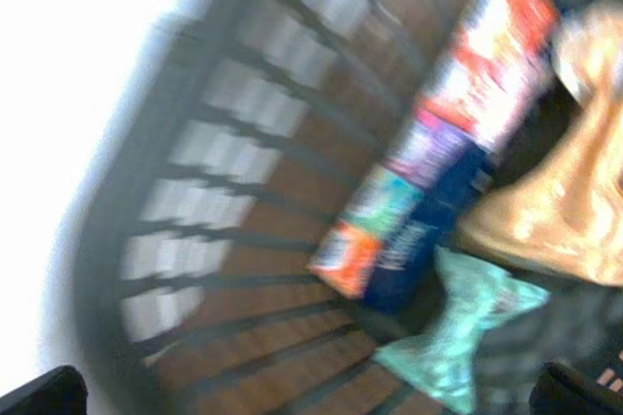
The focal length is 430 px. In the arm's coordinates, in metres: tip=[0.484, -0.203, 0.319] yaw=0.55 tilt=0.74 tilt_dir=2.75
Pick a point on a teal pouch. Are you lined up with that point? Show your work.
Teal pouch: at (462, 328)
Spot straight below the gripper: (493, 320)
Gap right in the picture ≈ -0.023 m
Gap up in the picture ≈ -0.007 m
Picture right, in the arm's axes = (cos(yaw), sin(yaw)) = (cos(0.55), sin(0.55)) = (0.853, 0.523)
Picture up, in the arm's axes = (-sin(yaw), cos(yaw)) = (-0.523, 0.853)
Move = gap right × picture right + gap up × picture up = -0.023 × (0.853, 0.523) + (-0.007) × (-0.523, 0.853) = (-0.016, -0.018) m
Target = tip + move = (0.484, -0.203) + (-0.016, -0.018) = (0.468, -0.221) m
Length of the move = √((-0.016)² + (-0.018)²) = 0.024 m
Lined up (within 0.02 m)? 0.024 ≥ 0.02, so no
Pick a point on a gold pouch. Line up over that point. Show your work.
Gold pouch: at (588, 210)
Spot straight below the gripper: (493, 320)
Gap right in the picture ≈ 0.068 m
Gap up in the picture ≈ 0.079 m
Picture right, in the arm's axes = (cos(yaw), sin(yaw)) = (cos(0.55), sin(0.55)) = (0.853, 0.523)
Picture up, in the arm's axes = (-sin(yaw), cos(yaw)) = (-0.523, 0.853)
Move = gap right × picture right + gap up × picture up = 0.068 × (0.853, 0.523) + 0.079 × (-0.523, 0.853) = (0.017, 0.103) m
Target = tip + move = (0.484, -0.203) + (0.017, 0.103) = (0.501, -0.100) m
Length of the move = √(0.017² + 0.103²) = 0.104 m
Lined up before moving (within 0.02 m)? 0.104 ≥ 0.02, so no
